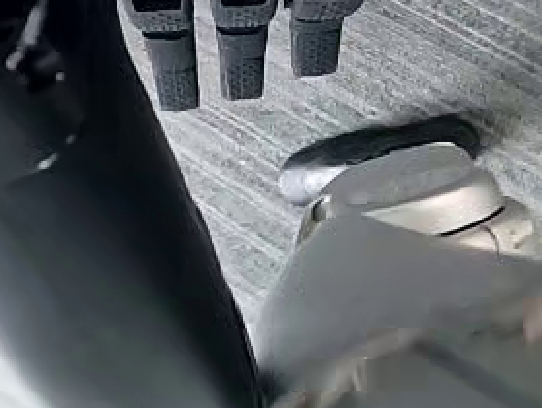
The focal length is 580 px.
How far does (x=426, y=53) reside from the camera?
1.843ft

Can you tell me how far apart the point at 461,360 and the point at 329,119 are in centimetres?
43.2

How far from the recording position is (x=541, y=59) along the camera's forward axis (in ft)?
1.798

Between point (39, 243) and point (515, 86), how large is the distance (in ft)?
1.756

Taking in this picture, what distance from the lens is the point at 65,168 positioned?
9.4 centimetres

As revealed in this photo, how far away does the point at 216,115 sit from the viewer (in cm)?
62.3

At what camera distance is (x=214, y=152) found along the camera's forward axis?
0.638 meters

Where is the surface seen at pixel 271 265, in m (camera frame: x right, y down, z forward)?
(-0.002, 0.068, 0.672)

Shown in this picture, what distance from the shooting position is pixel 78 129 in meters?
0.091

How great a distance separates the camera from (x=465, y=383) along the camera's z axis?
0.591 ft

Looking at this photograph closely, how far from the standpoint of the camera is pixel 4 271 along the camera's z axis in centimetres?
11.0

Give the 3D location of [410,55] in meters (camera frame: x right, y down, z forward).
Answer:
(0.128, -0.139, 0.565)

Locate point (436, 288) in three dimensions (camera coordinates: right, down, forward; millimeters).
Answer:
(59, 31, 231)

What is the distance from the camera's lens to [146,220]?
0.394ft

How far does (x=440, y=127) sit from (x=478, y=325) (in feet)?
1.333
